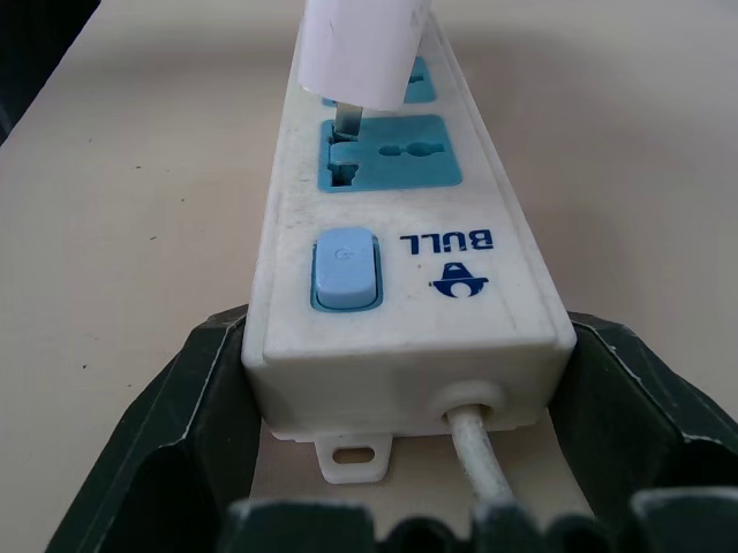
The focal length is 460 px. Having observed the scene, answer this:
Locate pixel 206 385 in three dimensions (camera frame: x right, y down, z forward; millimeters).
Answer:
(-22, 16, 64)

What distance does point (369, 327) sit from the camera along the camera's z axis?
0.07 meters

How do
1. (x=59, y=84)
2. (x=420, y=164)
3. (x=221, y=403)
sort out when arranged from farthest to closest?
(x=59, y=84) → (x=420, y=164) → (x=221, y=403)

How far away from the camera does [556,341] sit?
71 mm

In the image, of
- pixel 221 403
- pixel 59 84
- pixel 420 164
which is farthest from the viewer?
pixel 59 84

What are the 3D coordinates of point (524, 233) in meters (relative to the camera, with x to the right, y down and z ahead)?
(0.030, -0.008, 0.087)

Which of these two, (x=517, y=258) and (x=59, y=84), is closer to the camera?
(x=517, y=258)

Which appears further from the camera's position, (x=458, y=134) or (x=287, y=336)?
(x=458, y=134)

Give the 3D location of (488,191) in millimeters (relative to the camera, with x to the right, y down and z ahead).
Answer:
(26, -17, 95)

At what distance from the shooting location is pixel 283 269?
8.3 cm

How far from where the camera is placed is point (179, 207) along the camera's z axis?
155 mm

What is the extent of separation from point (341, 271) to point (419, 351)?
19 mm

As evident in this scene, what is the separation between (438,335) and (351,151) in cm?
5.4

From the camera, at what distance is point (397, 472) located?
0.10 m

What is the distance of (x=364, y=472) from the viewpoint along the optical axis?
0.309 feet

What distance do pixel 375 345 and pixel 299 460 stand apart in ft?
0.15

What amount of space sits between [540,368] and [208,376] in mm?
52

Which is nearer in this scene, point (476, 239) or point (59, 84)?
point (476, 239)

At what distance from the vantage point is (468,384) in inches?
2.99

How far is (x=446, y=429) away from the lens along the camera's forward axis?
8.6 centimetres

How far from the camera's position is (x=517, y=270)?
80mm

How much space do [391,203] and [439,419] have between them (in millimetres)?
43

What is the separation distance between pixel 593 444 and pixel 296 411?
4.9 centimetres
